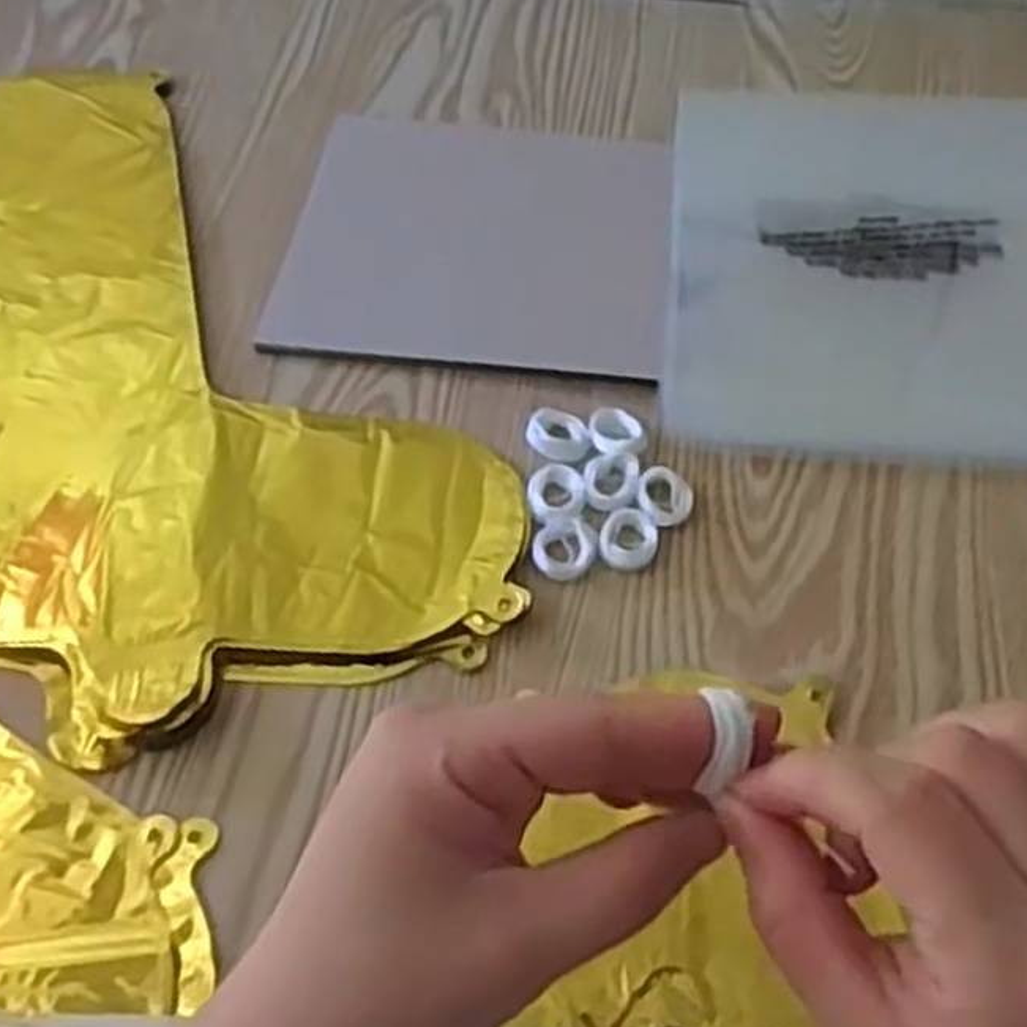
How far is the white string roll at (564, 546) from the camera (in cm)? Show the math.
Edge pixels: (530, 550), (597, 550)
True span ≈ 2.7 cm
Apparent span = 597 − 530 = 67 px
Focal length ≈ 1270 px
Depth = focal length × true span ÷ apparent span = 1270 × 2.7 ÷ 67 = 51.2 cm
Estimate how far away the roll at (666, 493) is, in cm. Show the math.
Edge pixels: (663, 465), (663, 529)
True span ≈ 2.6 cm
Apparent span = 529 − 465 = 64 px
Depth = focal length × true span ÷ apparent span = 1270 × 2.6 ÷ 64 = 51.6 cm
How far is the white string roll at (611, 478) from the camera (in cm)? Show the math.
Edge pixels: (611, 453), (611, 512)
True span ≈ 2.5 cm
Apparent span = 512 − 453 = 59 px
Depth = focal length × true span ÷ apparent span = 1270 × 2.5 ÷ 59 = 53.8 cm
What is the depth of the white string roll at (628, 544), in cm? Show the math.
Edge pixels: (627, 507), (627, 573)
True span ≈ 2.7 cm
Apparent span = 573 − 507 = 66 px
Depth = focal length × true span ÷ apparent span = 1270 × 2.7 ÷ 66 = 52.0 cm
